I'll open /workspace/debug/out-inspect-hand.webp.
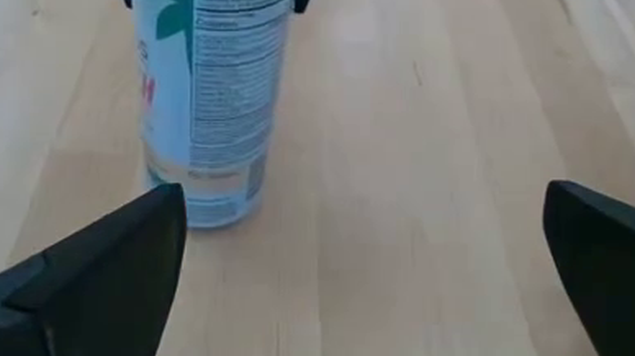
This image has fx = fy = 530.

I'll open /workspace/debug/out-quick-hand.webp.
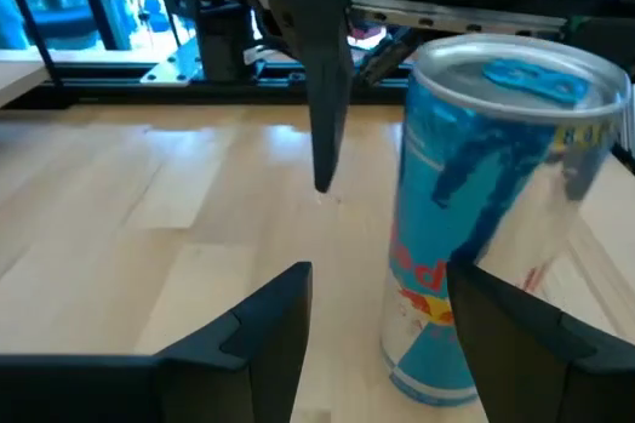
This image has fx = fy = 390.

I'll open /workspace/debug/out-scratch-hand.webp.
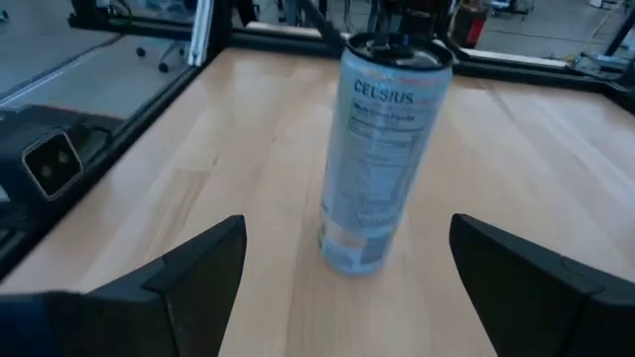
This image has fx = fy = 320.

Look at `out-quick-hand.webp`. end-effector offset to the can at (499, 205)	3.0 cm right / 2.1 cm up / 0.0 cm back
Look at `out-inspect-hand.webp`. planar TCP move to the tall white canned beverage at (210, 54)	4.8 cm left / 1.1 cm up
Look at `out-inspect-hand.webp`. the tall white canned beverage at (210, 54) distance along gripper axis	8.7 cm
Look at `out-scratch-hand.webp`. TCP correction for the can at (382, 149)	2.4 cm right / 1.1 cm up
